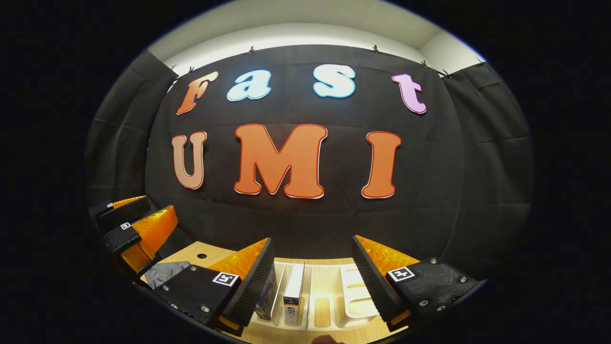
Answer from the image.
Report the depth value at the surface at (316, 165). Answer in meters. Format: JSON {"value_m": 0.548}
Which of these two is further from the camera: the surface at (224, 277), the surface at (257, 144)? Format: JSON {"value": "surface at (257, 144)"}
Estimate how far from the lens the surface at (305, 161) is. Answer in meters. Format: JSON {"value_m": 0.547}
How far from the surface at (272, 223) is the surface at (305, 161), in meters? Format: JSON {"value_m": 0.331}
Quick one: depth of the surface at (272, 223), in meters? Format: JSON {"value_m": 0.615}
